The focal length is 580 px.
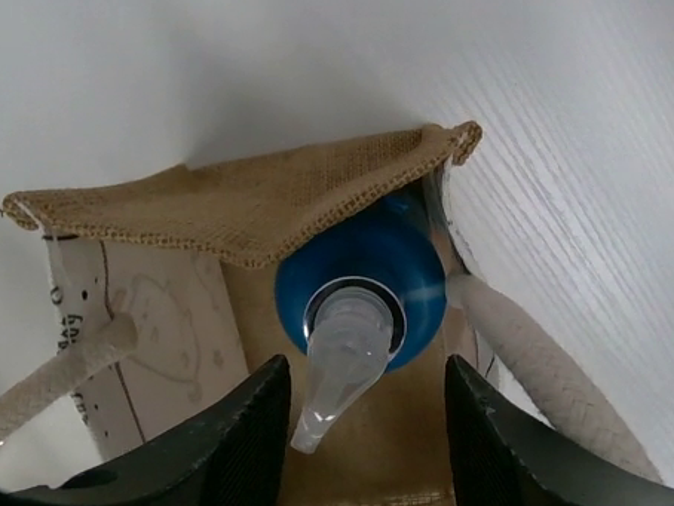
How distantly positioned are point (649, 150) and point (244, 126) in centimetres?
21.7

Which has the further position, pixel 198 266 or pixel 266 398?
pixel 198 266

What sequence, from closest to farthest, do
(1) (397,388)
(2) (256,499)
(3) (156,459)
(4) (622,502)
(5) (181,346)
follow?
(4) (622,502) < (3) (156,459) < (2) (256,499) < (5) (181,346) < (1) (397,388)

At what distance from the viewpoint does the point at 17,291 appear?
1.123ft

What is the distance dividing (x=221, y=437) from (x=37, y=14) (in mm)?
300

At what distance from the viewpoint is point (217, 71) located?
0.312 m

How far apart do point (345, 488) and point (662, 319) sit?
0.210 m

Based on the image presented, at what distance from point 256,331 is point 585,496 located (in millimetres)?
268

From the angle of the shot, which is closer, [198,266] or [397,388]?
[198,266]

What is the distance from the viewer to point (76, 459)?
360 millimetres

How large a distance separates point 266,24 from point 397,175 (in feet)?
0.591

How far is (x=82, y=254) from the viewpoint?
0.592 ft

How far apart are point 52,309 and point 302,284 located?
23.2 cm

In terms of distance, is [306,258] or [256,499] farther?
[306,258]

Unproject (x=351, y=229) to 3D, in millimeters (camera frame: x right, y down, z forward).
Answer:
(4, -7, 172)

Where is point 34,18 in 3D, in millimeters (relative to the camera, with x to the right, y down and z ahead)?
(-154, -120, 314)

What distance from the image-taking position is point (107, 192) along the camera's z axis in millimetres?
195

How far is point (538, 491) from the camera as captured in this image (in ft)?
0.224

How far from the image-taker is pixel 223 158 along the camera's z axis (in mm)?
319

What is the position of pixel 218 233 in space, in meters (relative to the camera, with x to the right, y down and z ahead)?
(-0.033, -0.005, 0.169)

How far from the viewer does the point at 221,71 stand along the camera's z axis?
31.1cm

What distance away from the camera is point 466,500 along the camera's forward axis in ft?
0.372

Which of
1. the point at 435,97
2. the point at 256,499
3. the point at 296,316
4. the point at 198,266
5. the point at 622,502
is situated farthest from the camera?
the point at 435,97
